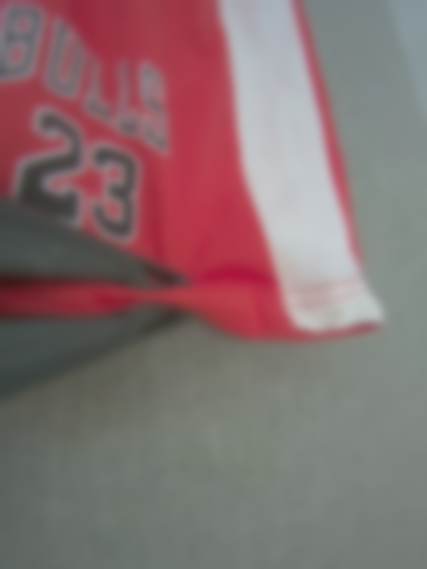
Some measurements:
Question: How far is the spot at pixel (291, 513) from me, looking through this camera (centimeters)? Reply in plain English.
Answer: The spot at pixel (291, 513) sits about 11.0 cm away.

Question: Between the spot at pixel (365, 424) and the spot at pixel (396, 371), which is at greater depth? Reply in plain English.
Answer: It's the spot at pixel (396, 371).

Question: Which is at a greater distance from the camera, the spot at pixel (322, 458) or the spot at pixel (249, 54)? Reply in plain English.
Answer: The spot at pixel (249, 54) is deeper.

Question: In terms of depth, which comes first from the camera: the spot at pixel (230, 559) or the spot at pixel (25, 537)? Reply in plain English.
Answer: The spot at pixel (25, 537), by the look of it.

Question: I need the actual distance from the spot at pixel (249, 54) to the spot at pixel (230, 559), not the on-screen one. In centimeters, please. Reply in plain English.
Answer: The distance is about 22.3 cm.

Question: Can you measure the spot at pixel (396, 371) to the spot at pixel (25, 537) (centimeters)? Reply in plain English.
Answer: It's about 18.2 cm.

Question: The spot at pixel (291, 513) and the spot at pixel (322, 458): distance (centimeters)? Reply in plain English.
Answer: It's about 2.6 cm.

